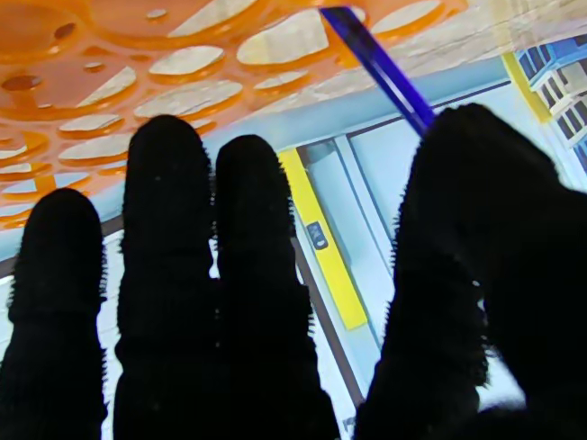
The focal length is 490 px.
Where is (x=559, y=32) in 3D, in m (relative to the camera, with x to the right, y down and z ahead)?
(0.205, -0.145, 0.388)

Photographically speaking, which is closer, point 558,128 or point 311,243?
point 311,243

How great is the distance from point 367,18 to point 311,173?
268 millimetres

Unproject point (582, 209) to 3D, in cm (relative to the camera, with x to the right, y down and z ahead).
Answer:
(3.8, -0.2, 6.7)

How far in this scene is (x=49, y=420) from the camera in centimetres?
9.0

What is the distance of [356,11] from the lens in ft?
0.331

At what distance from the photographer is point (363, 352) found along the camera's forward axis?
0.359 m

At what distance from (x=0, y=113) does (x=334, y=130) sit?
0.299 m

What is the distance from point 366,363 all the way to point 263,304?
27.6 centimetres

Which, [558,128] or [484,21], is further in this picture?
[558,128]

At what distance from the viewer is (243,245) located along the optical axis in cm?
10.5

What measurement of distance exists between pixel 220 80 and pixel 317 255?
0.847 feet

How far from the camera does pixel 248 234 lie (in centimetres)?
10.5

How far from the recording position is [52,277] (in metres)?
0.101

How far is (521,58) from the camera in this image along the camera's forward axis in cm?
41.9

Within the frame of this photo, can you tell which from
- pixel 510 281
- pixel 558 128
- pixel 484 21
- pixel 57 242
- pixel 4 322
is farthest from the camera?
pixel 558 128

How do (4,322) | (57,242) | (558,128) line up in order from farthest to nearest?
(558,128), (4,322), (57,242)

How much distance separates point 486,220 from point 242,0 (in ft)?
0.485

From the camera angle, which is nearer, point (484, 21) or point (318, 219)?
point (484, 21)

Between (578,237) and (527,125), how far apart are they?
0.386 metres

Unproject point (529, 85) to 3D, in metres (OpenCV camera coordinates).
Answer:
(0.195, -0.113, 0.417)

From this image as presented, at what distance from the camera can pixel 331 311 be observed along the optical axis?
360 mm

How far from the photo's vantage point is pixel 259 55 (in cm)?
24.5
